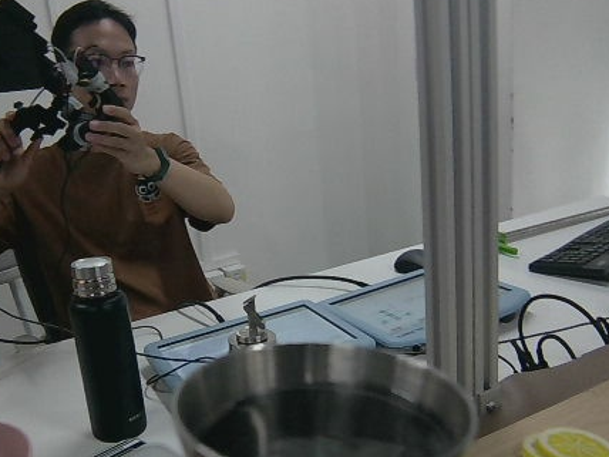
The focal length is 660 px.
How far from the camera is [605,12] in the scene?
2.355 meters

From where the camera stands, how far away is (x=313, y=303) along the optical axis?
1.128 metres

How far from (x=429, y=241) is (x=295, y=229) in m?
1.969

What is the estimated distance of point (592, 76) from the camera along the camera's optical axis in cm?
241.7

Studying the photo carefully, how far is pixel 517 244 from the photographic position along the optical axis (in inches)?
59.06

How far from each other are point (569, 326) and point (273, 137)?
163.3 centimetres

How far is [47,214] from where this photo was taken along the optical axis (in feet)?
4.203

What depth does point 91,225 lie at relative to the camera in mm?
1321

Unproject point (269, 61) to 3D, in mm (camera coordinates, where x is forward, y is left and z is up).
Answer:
(2470, 131, 614)

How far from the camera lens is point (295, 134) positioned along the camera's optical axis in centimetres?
256.1

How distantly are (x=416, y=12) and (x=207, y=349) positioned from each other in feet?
1.962

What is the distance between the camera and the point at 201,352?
98.4 cm

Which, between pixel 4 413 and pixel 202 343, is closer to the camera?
pixel 4 413

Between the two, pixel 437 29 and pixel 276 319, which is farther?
pixel 276 319

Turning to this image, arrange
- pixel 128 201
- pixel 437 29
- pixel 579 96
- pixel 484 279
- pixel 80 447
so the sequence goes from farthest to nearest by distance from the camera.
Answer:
pixel 579 96
pixel 128 201
pixel 80 447
pixel 484 279
pixel 437 29

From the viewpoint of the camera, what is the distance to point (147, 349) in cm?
100.5

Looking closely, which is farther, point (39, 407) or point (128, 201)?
point (128, 201)

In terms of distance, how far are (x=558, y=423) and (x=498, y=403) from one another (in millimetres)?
67

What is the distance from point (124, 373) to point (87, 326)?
0.073 metres

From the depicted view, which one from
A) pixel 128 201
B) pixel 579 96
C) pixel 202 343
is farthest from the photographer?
pixel 579 96

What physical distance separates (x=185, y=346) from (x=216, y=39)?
63.57 inches

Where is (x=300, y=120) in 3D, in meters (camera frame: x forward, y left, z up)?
(2.560, 0.015, 0.413)

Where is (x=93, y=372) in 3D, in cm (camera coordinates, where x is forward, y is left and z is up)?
(74.8, 24.5, -16.7)
